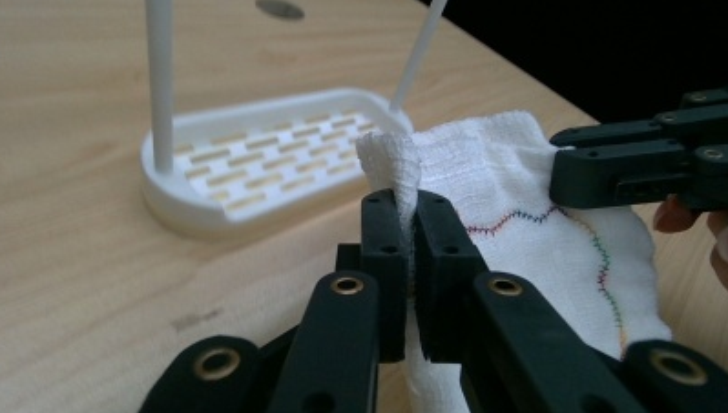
[request] Need depth of the point at 223,240 from the camera. I need it in millimetres.
[reply] approximately 189 mm
[request] Give the depth of the point at 342,21 relative to the camera. I need it in millimetres.
[reply] approximately 426 mm
[request] What's the distance to the point at 314,318 from the camera position? I need it in millimetres.
[reply] approximately 62 mm
[request] i need the depth for the point at 261,225
I need it in millimetres.
[reply] approximately 198 mm
[request] Where along the depth axis is the point at 568,222, counting from the camera? I need it in millimetres.
[reply] approximately 145 mm
[request] So how far away from us is the point at 73,223 in this picture? I need it in millimetres.
[reply] approximately 172 mm
[request] Let me know the depth of the point at 478,192. I need it in millimetres.
[reply] approximately 131 mm
[request] Roughly how far is the point at 342,21 from the point at 568,222 in the actual scene? I need it in millimetres.
[reply] approximately 362 mm
